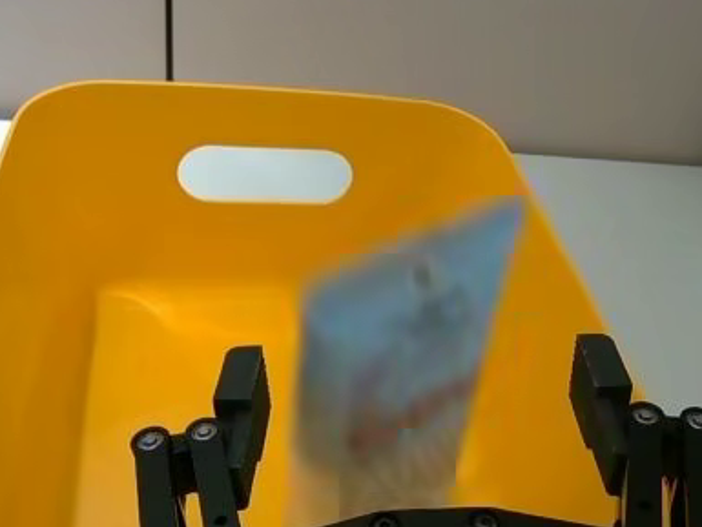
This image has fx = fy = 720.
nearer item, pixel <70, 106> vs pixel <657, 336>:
pixel <70, 106>
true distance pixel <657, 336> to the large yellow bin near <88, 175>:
30.5cm
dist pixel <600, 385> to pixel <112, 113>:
20.4cm
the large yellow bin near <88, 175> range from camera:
29.0cm
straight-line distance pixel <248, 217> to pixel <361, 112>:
7.6cm
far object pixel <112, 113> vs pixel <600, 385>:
pixel <112, 113>
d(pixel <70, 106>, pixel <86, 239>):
6.5cm
